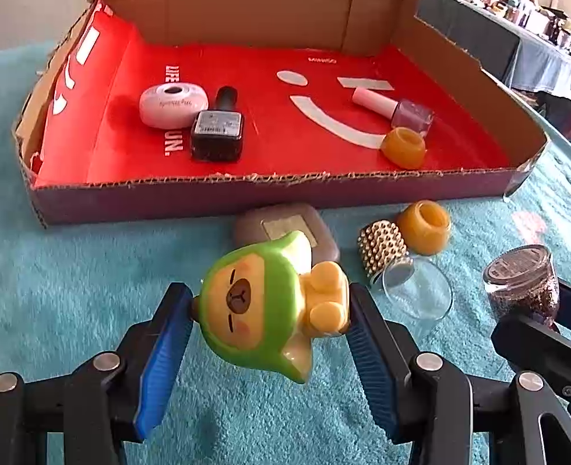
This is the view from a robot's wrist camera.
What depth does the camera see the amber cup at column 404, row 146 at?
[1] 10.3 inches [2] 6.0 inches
[1] 10.3 inches
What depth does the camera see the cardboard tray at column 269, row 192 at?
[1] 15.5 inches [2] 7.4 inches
[2] 7.4 inches
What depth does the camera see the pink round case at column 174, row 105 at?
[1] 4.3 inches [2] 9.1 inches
[2] 9.1 inches
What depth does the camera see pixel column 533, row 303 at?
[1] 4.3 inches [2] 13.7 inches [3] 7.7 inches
[1] 4.3 inches
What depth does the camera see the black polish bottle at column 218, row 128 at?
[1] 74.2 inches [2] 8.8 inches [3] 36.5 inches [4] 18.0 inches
[2] 8.8 inches
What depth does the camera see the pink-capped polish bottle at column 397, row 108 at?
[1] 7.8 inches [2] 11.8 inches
[2] 11.8 inches
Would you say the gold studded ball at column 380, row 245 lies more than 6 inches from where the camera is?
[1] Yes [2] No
[1] Yes
